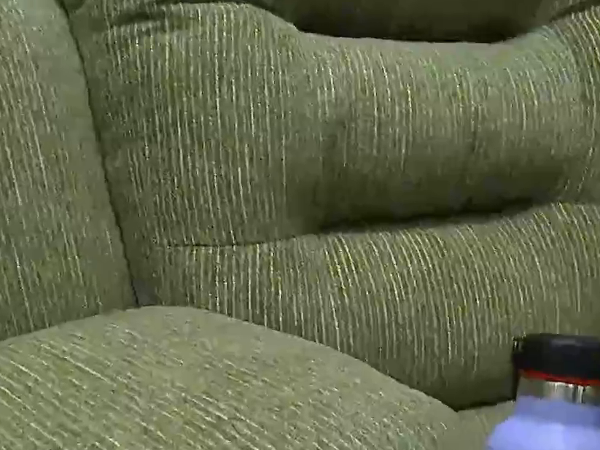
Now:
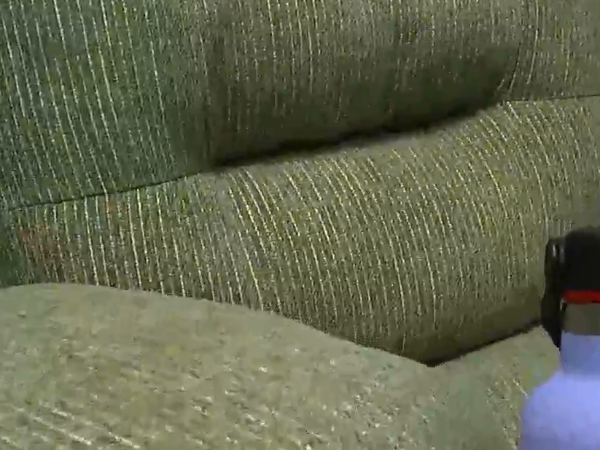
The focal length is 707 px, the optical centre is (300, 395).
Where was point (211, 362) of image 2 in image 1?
[302, 381]
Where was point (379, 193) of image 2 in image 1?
[443, 267]
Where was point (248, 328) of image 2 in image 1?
[328, 362]
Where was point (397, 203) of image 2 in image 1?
[456, 276]
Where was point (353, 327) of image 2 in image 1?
[407, 370]
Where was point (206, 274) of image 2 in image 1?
[299, 314]
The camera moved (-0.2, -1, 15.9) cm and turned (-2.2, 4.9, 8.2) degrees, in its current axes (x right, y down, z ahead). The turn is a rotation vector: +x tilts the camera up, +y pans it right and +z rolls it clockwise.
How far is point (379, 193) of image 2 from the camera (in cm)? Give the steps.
Same point in image 1: (443, 267)
Lens distortion: small
Corrected for the turn = (443, 267) rotated by (2.2, -4.9, -8.2) degrees = (361, 226)
Parallax in y = 226 − 193 = 33 px
Pixels from centre = 226 − 395 = -169 px
Depth = (focal length × move down − pixels from centre × move ahead) ÷ parallax = (707 × (-1) − (-169) × 15.9) ÷ 33 = (-707 − (-2687.1)) ÷ 33 = 1980.1 ÷ 33 = 60.0 cm
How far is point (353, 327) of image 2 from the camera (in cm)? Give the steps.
Same point in image 1: (407, 370)
Lens distortion: small
Corrected for the turn = (407, 370) rotated by (2.2, -4.9, -8.2) degrees = (340, 333)
Parallax in x = 340 − 353 = -13 px
Pixels from centre = 340 − 300 = 40 px
Depth = (focal length × move right − pixels from centre × move ahead) ÷ parallax = (707 × (-0.2) − 40 × 15.9) ÷ (-13) = (-141.4 − 636) ÷ (-13) = -777.4 ÷ (-13) = 59.8 cm
